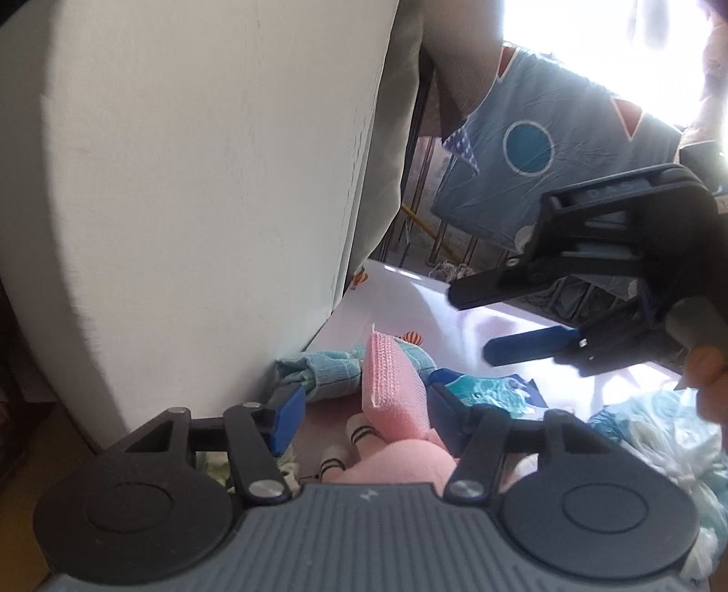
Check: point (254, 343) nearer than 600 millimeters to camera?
yes
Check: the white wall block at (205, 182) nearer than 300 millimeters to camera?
yes
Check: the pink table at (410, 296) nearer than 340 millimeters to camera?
no
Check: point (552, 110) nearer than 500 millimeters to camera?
no
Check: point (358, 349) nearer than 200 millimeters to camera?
no
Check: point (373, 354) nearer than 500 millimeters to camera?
yes
